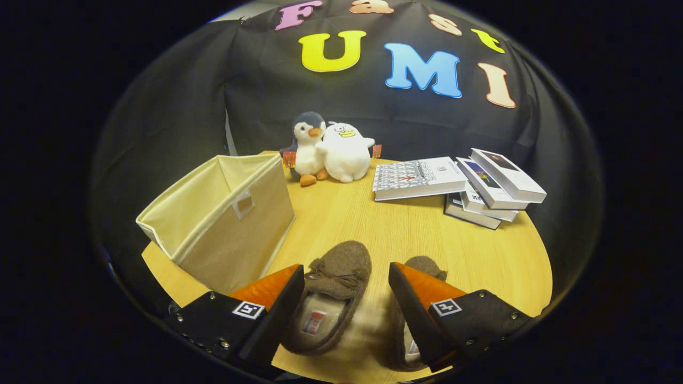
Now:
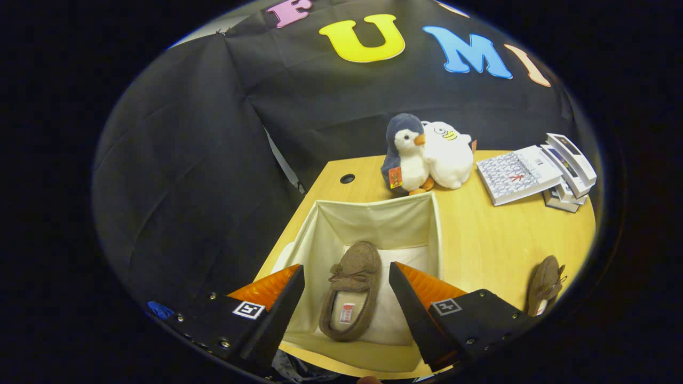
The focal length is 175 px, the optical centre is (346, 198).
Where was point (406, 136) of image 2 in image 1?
[302, 128]
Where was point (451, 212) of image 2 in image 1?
[325, 195]
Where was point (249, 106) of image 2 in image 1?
[222, 92]
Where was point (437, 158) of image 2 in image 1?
[328, 150]
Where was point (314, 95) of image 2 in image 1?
[270, 93]
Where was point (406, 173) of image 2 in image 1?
[299, 158]
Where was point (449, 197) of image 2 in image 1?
[335, 188]
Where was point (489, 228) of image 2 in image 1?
[355, 213]
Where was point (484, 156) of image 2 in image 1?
[389, 162]
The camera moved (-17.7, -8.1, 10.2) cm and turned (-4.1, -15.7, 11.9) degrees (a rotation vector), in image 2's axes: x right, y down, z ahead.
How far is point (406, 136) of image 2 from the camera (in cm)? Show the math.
Match in image 1: (302, 128)
Lens distortion: too large to triangulate
Estimated depth ≈ 33.9 cm
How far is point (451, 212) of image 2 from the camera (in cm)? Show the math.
Match in image 1: (325, 195)
Lens distortion: too large to triangulate
Estimated depth ≈ 35.7 cm
